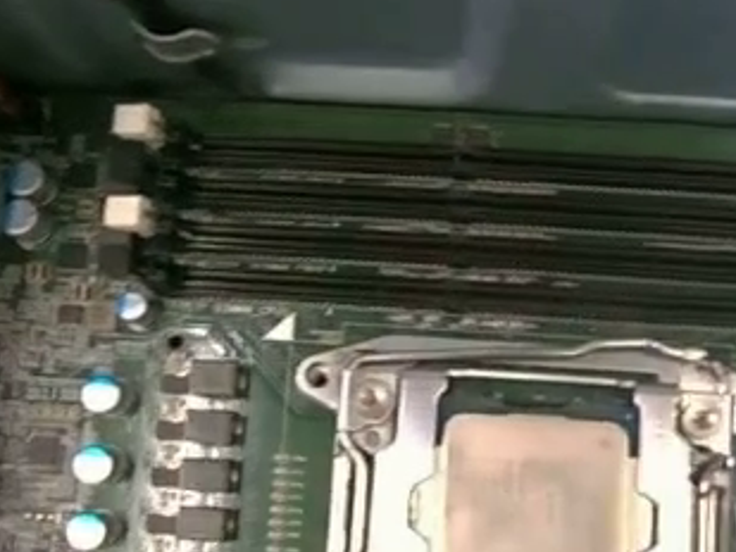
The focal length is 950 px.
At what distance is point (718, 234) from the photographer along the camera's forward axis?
20.5 centimetres

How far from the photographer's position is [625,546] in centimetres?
18.5

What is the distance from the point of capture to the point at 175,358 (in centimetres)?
20.7

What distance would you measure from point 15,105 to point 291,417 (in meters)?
0.09

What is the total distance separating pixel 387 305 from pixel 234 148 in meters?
0.05

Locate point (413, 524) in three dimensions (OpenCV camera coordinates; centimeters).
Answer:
(0.9, 5.1, 19.0)

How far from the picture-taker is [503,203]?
21.0 cm

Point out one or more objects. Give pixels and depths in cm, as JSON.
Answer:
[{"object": "cpu cover", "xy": [370, 522], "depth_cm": 19.2}]

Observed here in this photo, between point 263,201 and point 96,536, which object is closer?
point 96,536

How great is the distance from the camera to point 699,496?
0.617 feet

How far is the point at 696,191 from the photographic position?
208 mm

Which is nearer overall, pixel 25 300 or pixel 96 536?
pixel 96 536

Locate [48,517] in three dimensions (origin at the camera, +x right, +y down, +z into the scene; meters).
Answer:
(-0.068, 0.052, 0.201)

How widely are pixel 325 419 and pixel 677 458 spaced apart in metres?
0.07

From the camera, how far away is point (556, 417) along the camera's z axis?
0.19 meters

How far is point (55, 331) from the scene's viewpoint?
0.21m

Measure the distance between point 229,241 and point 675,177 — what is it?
3.88 inches
